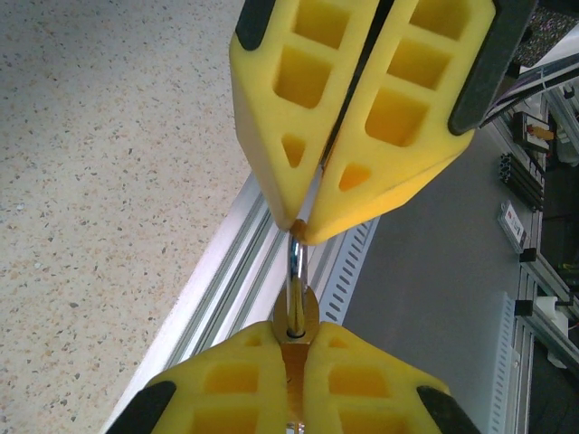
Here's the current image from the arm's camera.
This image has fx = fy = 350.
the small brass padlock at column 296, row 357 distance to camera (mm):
77
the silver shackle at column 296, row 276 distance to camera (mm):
81
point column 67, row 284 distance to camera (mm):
244
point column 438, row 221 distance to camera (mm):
530
